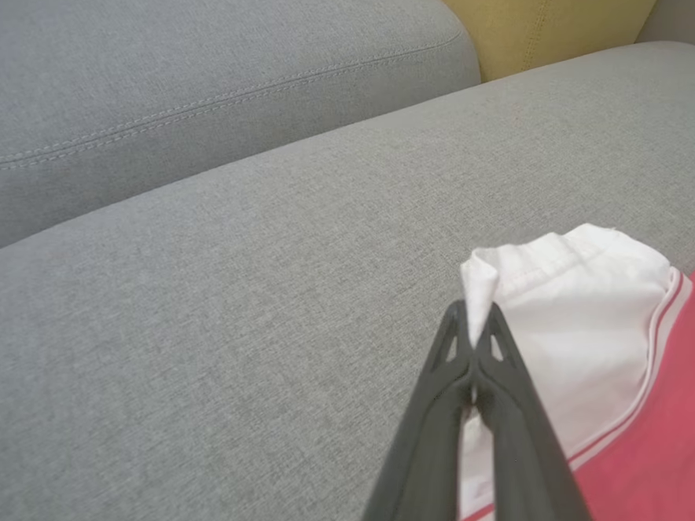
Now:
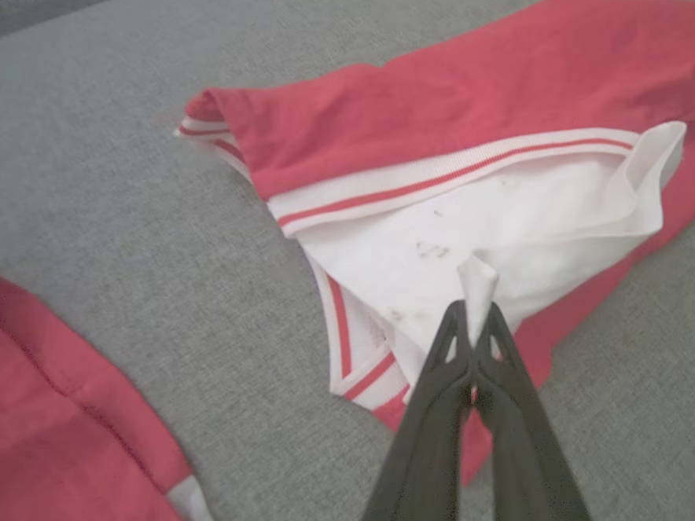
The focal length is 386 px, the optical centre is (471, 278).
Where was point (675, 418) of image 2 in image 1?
out of view
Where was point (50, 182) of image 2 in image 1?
[236, 514]
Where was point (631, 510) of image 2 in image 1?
out of view
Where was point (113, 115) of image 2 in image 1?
[290, 398]
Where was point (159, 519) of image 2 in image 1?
out of view
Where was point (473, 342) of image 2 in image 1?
on the gripper
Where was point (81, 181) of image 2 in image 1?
[275, 512]
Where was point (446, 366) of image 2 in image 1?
on the gripper
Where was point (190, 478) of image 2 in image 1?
out of view
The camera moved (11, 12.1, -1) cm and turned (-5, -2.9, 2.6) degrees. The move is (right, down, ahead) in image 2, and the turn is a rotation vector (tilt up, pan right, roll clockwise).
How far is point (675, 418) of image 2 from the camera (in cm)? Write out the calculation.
In image 1: out of view, so can't triangulate
Depth ≈ 16.5 cm
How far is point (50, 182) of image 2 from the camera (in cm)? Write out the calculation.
In image 1: (236, 514)
Lens distortion: too large to triangulate
Depth ≈ 15.9 cm
